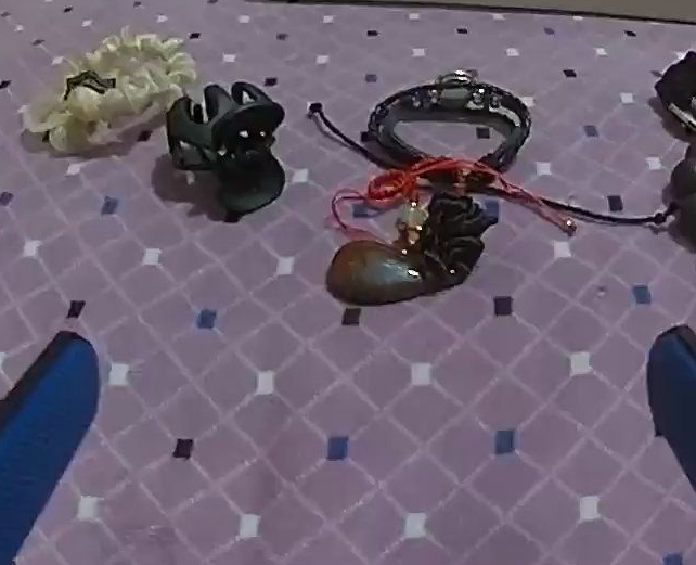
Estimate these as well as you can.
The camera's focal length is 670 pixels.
Prompt: how much deeper in the frame is the surface at (x=75, y=33) than the surface at (x=473, y=262)
Response: Something like 13.9 centimetres.

Prompt: What's the camera's distance to the surface at (x=452, y=362)?
Response: I'd estimate 22.6 centimetres.

Prompt: Could you work out the distance between the surface at (x=553, y=548) and the surface at (x=256, y=411)?
Response: Estimated: 10.5 centimetres.

Prompt: Can you estimate how far the surface at (x=75, y=33) is from the surface at (x=99, y=89)?
Response: I get 11.9 centimetres.

Prompt: need distance the surface at (x=473, y=262) to the surface at (x=342, y=333)
Response: Roughly 5.7 centimetres.

Prompt: Tell me how much more distant the surface at (x=99, y=89) is than the surface at (x=342, y=333).
Response: That's about 6.9 centimetres.

Prompt: What's the range from the camera to the surface at (x=553, y=548)?
Response: It's about 18.8 centimetres away.

